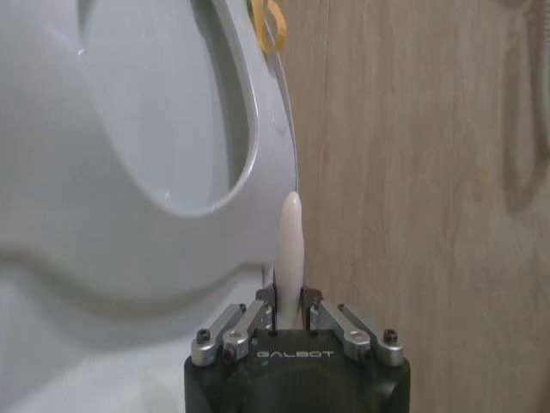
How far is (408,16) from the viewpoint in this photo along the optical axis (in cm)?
63.2

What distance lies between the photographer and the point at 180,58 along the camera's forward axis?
1.192ft

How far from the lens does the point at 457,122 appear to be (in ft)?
1.80

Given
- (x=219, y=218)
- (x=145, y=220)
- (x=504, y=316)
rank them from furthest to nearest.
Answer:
(x=504, y=316) > (x=219, y=218) > (x=145, y=220)

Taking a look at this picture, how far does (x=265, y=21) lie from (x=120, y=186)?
1.049 feet

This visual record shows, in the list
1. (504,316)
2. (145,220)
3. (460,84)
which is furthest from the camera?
(460,84)

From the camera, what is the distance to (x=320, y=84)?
758 millimetres

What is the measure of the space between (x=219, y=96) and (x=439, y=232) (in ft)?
1.49

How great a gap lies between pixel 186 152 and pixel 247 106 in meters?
0.10

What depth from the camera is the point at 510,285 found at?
1.545 feet

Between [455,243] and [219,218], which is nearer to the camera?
[219,218]

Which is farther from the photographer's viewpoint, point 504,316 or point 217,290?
point 504,316

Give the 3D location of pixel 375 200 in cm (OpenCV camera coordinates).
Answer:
(22.5, -1.7, 63.1)

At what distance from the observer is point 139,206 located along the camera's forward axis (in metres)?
0.23

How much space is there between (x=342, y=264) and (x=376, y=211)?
0.12 metres

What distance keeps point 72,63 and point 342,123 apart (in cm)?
60.3

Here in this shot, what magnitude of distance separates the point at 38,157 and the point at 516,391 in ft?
2.16

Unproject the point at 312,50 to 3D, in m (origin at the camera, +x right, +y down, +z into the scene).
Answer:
(0.103, -0.337, 0.788)

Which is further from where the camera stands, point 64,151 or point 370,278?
point 370,278

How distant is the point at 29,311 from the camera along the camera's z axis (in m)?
0.19

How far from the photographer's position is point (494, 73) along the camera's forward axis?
0.52 m

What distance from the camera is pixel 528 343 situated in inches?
17.72

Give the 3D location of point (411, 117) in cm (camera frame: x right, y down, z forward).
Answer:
(29.4, -15.0, 60.2)
